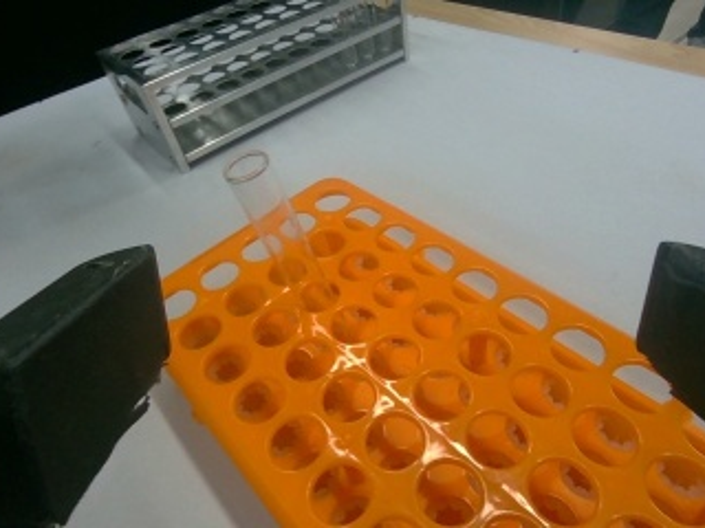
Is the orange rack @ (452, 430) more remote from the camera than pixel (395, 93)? no
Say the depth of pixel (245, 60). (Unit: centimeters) ~37.4 cm
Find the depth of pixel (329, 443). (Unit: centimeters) ~15.3 cm
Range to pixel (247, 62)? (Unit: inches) ~14.8 in
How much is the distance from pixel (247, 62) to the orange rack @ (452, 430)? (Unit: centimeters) ~32.8 cm
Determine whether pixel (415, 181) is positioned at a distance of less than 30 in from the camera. yes
